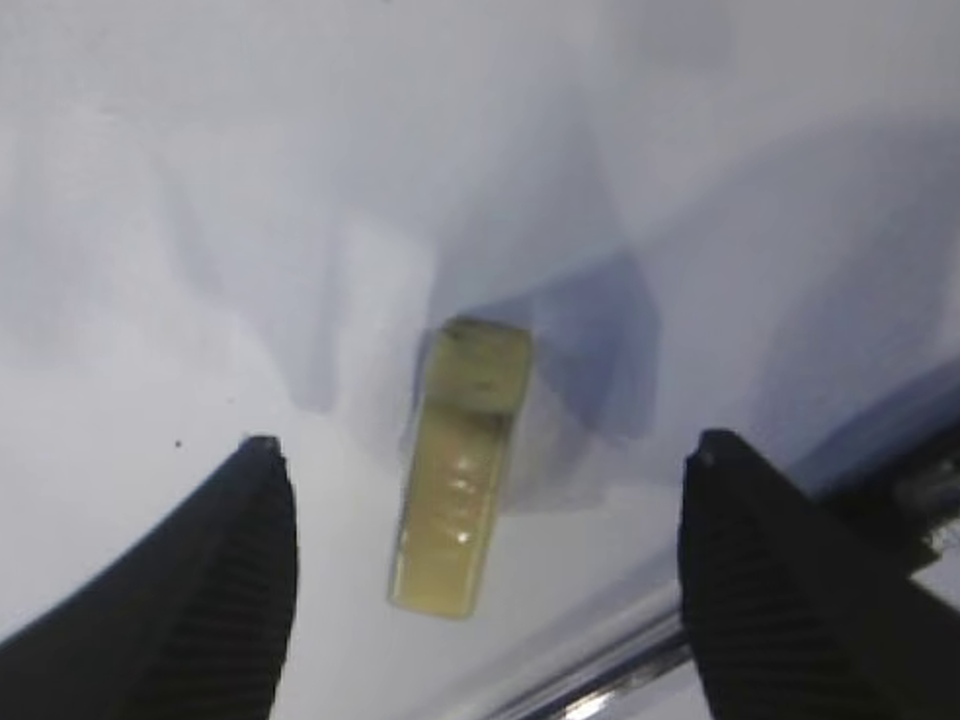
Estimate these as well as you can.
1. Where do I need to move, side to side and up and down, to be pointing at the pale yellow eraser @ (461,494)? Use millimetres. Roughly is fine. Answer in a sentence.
Translate 3 mm left and 1 mm down.
